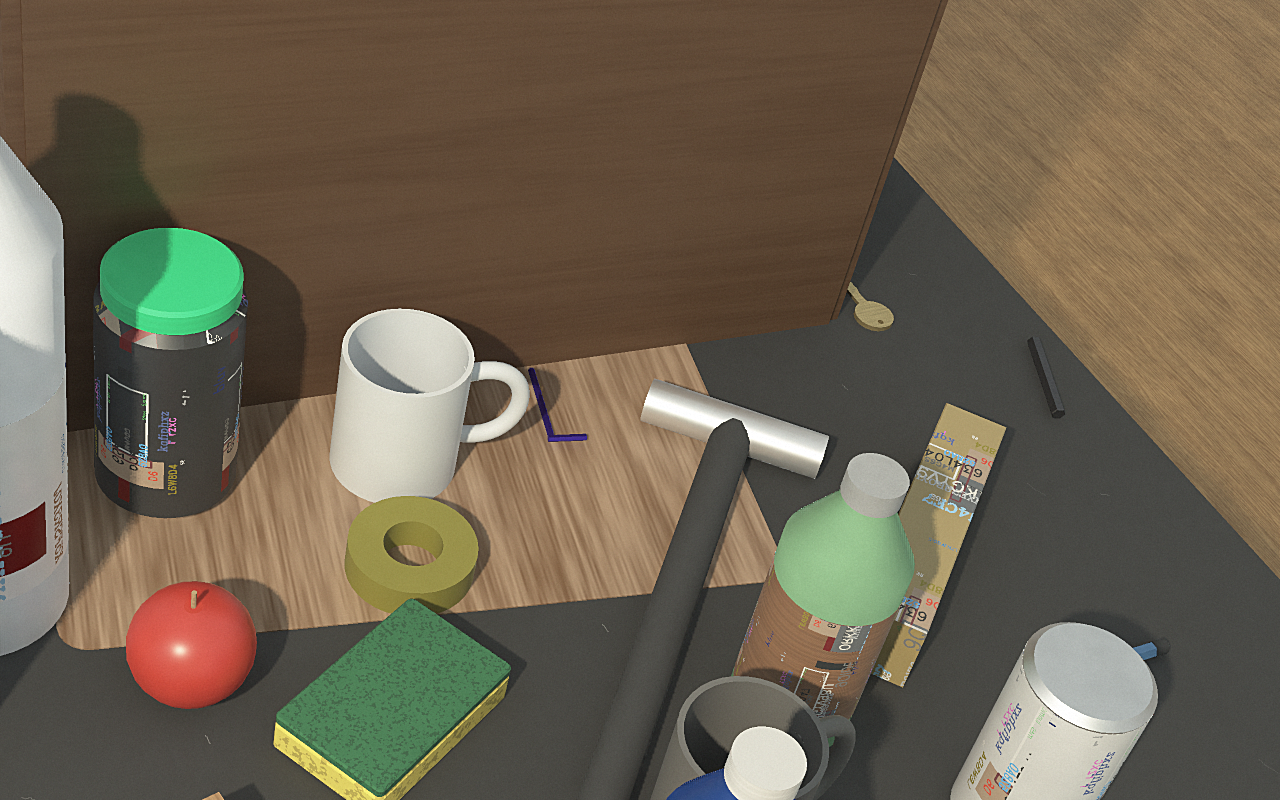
The difference in camera distance, the key at 870,312 minus the mug at 742,711, is 371 mm.
The difference in camera distance, the spot at 1256,426 minus the spot at 914,532, is 1293 mm.
The difference in camera distance, the spot at 449,462 minus the bottle at 833,590, is 154 mm.
